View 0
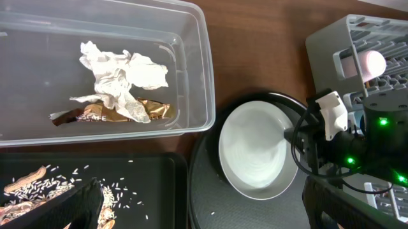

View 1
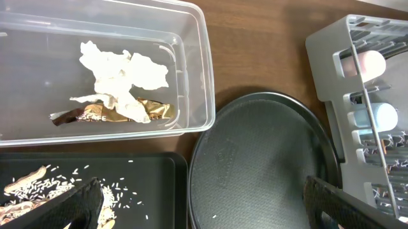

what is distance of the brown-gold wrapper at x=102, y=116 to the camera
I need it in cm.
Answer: Along the camera's viewing axis, the brown-gold wrapper at x=102, y=116 is 29.5 cm out.
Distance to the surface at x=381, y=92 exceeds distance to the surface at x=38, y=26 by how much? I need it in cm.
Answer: The surface at x=381, y=92 sits deeper in the scene than the surface at x=38, y=26, by 21.8 cm.
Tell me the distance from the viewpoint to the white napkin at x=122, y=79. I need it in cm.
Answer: From where the picture was taken, the white napkin at x=122, y=79 is about 31.3 cm away.
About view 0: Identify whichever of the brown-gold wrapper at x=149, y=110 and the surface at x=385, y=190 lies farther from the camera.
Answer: From the camera's viewpoint, the farther of the brown-gold wrapper at x=149, y=110 and the surface at x=385, y=190 is the surface at x=385, y=190.
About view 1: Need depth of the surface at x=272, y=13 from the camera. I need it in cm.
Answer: The surface at x=272, y=13 appears at a camera distance of 50.5 cm.
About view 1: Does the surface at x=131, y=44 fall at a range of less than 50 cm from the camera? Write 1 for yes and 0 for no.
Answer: 1
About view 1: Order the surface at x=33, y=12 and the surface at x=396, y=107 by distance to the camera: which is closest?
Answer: Comparing the surface at x=33, y=12 and the surface at x=396, y=107, the smaller distance from the camera belongs to the surface at x=33, y=12.
